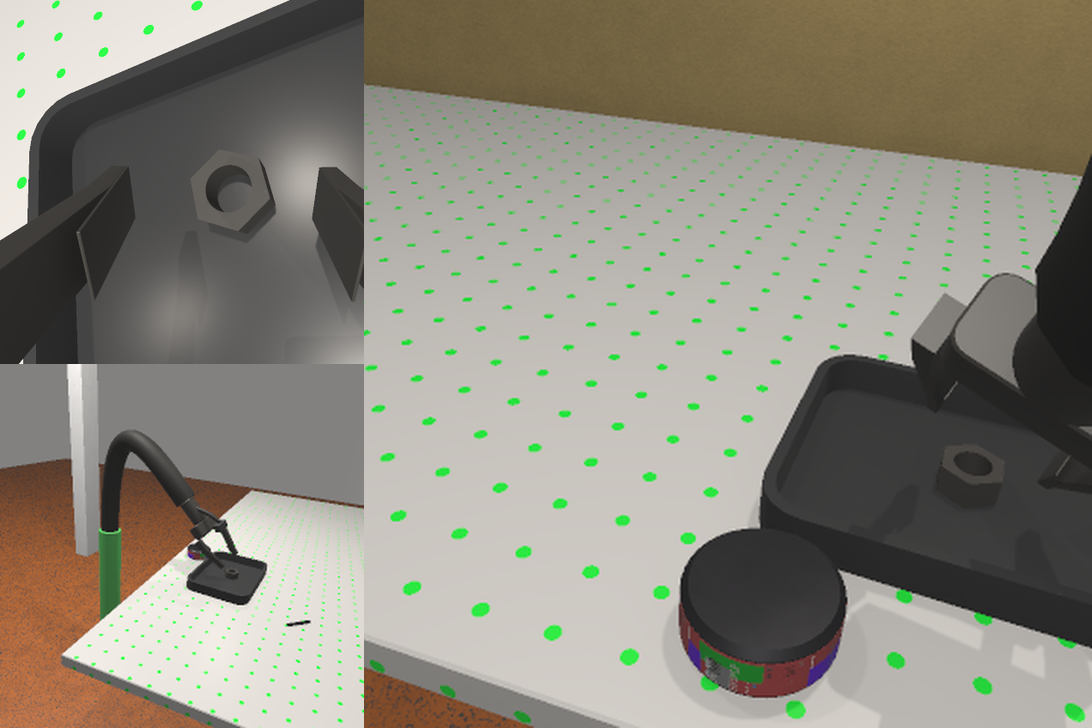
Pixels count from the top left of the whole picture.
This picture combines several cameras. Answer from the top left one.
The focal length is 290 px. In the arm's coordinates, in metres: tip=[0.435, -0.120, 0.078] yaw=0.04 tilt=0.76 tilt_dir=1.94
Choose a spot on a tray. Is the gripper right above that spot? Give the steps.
Tray: at (299, 106)
Where the gripper would land if lowered straight down: (245, 207)
Gap right in the image ≈ 0.028 m
Gap up in the image ≈ 0.062 m
Image right, in the arm's axes = (cos(yaw), sin(yaw)) = (cos(0.04), sin(0.04)) = (0.999, 0.040)
Image up, in the arm's axes = (-sin(yaw), cos(yaw)) = (-0.040, 0.999)
Move = gap right × image right + gap up × image up = 0.028 × (0.999, 0.040) + 0.062 × (-0.040, 0.999) = (0.025, 0.063) m
Goal = tip + move = (0.435, -0.120) + (0.025, 0.063) = (0.460, -0.057) m
Distance to move = √(0.025² + 0.063²) = 0.068 m
Lined up (within 0.02 m)? 0.068 ≥ 0.02, so no
